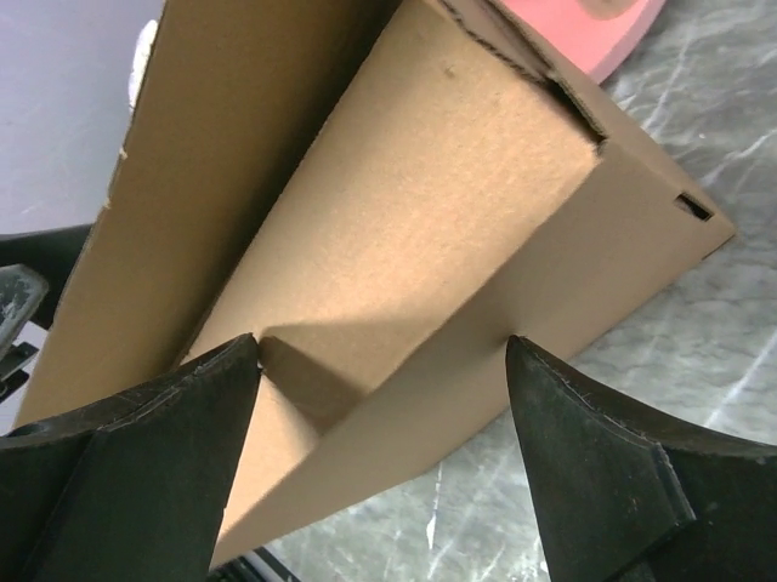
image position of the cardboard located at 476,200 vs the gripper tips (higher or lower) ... higher
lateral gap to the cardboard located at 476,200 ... 2cm right
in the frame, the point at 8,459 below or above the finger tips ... below
